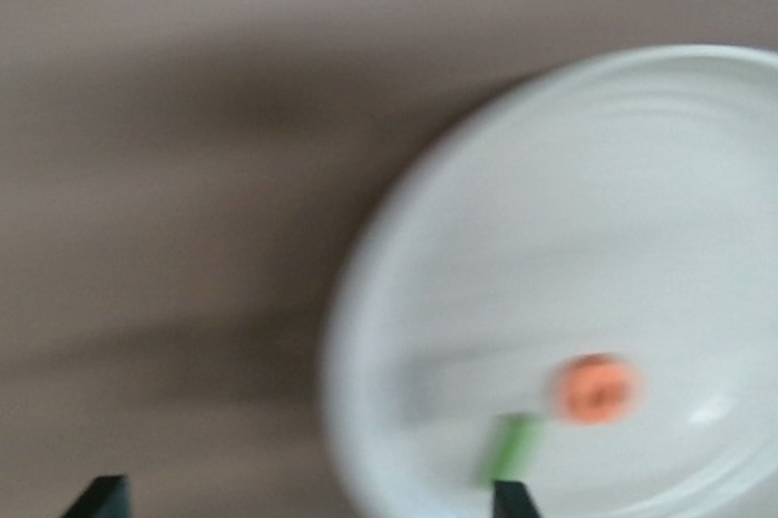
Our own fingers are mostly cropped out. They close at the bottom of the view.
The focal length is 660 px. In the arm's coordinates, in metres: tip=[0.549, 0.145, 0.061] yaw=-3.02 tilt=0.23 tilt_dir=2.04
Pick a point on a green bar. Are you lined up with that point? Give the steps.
Green bar: pixel (517, 447)
Spot straight below the gripper: (310, 369)
Gap right in the picture: about 0.074 m
Gap up in the picture: about -0.033 m
Picture right, in the arm's axes = (cos(yaw), sin(yaw)) = (cos(-3.02), sin(-3.02)) = (-0.993, -0.121)
Picture up, in the arm's axes = (-sin(yaw), cos(yaw)) = (0.121, -0.993)
Move = gap right * picture right + gap up * picture up = 0.074 * (-0.993, -0.121) + (-0.033) * (0.121, -0.993) = (-0.077, 0.024) m
Target = tip + move = (0.549, 0.145) + (-0.077, 0.024) = (0.472, 0.169) m
Distance to move = sqrt((-0.077)^2 + 0.024^2) = 0.081 m
Lined up (within 0.02 m)? 0.081 >= 0.02, so no
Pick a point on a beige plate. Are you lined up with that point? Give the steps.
Beige plate: pixel (695, 189)
Spot straight below the gripper: (310, 369)
Gap right in the picture: about 0.126 m
Gap up in the picture: about 0.061 m
Picture right, in the arm's axes = (cos(yaw), sin(yaw)) = (cos(-3.02), sin(-3.02)) = (-0.993, -0.121)
Picture up, in the arm's axes = (-sin(yaw), cos(yaw)) = (0.121, -0.993)
Move = gap right * picture right + gap up * picture up = 0.126 * (-0.993, -0.121) + 0.061 * (0.121, -0.993) = (-0.118, -0.076) m
Target = tip + move = (0.549, 0.145) + (-0.118, -0.076) = (0.431, 0.069) m
Distance to move = sqrt((-0.118)^2 + (-0.076)^2) = 0.140 m
Lined up (within 0.02 m)? 0.140 >= 0.02, so no
